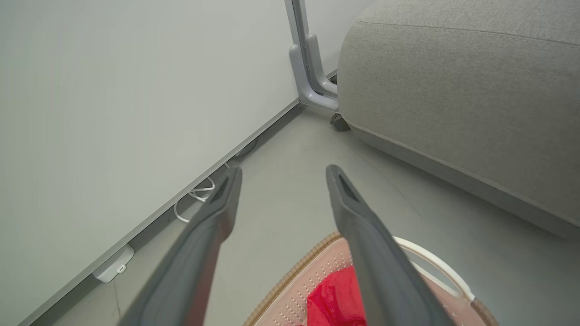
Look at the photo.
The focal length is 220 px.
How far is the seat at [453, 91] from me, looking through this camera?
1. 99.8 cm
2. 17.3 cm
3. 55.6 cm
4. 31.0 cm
4
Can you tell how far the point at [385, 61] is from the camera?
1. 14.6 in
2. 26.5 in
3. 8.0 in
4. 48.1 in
1
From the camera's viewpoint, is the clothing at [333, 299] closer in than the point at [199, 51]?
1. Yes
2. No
1
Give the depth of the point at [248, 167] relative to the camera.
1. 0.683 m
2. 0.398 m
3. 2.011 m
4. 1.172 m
1
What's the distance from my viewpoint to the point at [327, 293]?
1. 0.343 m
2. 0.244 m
1
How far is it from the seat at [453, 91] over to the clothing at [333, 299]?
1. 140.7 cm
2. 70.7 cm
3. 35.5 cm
3
